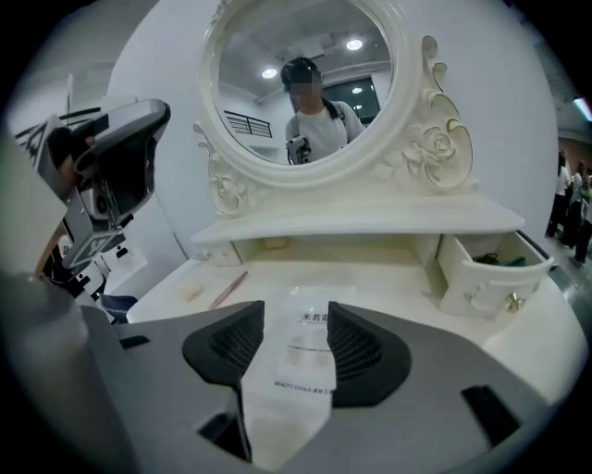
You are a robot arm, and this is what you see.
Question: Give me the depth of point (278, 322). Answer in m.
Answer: The depth is 0.180 m.

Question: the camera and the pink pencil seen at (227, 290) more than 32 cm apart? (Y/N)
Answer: N.

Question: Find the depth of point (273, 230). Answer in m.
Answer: I'd estimate 0.244 m.

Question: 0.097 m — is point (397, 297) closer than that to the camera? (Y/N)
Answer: N.

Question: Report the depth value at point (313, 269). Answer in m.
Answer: Roughly 0.265 m.

